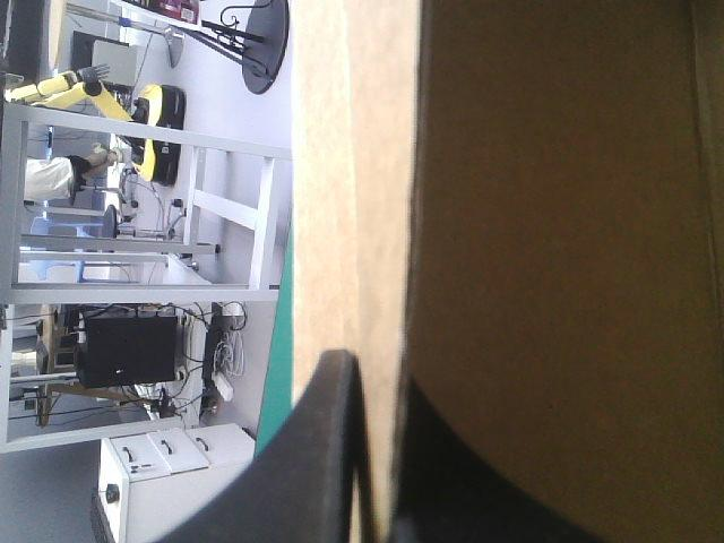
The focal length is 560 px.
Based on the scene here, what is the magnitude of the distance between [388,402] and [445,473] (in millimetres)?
20

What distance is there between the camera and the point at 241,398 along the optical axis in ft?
7.685

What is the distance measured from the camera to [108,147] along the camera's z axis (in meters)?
3.704

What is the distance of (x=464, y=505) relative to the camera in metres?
0.065

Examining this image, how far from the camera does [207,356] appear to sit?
2.498 m

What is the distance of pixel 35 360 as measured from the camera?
9.577 ft

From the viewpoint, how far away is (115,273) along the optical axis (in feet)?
11.293

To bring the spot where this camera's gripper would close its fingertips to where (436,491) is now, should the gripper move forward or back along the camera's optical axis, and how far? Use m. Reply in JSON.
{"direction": "back", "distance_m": 0.052}

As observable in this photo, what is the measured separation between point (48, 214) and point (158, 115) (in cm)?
95.2

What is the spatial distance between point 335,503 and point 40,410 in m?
3.047

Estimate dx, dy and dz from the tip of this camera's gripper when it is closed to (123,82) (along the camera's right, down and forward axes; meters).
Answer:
(-1.629, -1.161, 3.815)

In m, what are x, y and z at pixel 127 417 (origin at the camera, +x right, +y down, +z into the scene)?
(-1.136, 0.863, 2.789)

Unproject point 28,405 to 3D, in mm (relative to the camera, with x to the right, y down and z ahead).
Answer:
(-1537, 759, 2647)

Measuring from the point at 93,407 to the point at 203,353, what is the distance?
0.771 meters

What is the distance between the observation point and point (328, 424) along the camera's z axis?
0.086 metres

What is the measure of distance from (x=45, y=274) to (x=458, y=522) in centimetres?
331.5

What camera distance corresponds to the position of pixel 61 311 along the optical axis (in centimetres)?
286.2

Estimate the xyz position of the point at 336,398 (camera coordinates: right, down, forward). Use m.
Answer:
(-0.003, 0.026, 0.094)

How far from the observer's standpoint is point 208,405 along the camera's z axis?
8.467ft

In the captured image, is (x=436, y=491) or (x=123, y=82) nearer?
(x=436, y=491)
